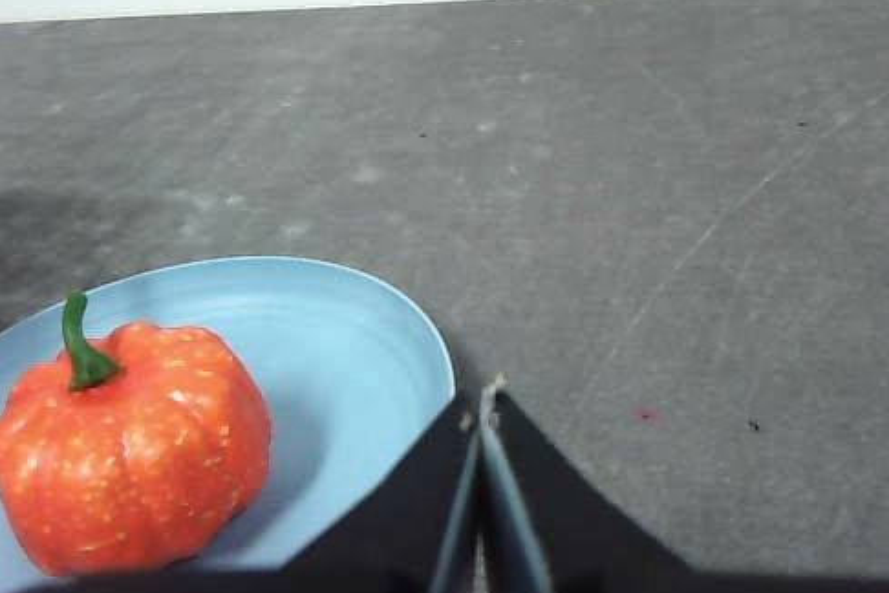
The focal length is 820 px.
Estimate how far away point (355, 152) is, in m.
0.50
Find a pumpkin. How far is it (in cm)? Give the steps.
Pixel: (128, 445)
Endpoints: (103, 382), (179, 558)
Apparent span = √((179 − 103)² + (558 − 382)²) = 192 px
Physical span ≈ 5.7 cm
Distance = focal length × physical span / apparent span = 820 × 5.7 / 192 = 24.3 cm
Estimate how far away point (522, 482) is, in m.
0.10
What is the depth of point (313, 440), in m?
0.30
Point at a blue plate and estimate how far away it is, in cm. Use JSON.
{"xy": [357, 346], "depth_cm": 33.1}
